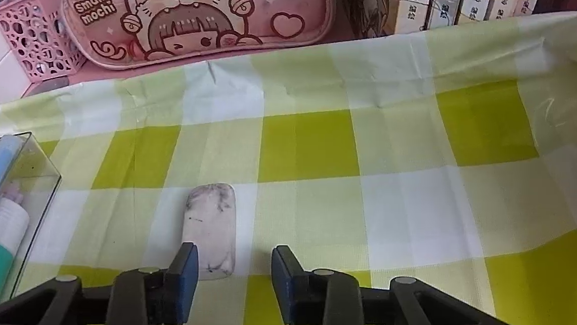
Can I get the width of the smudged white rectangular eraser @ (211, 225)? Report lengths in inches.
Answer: about 1.0 in
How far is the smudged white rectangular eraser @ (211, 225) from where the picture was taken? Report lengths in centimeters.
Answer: about 17.9 cm
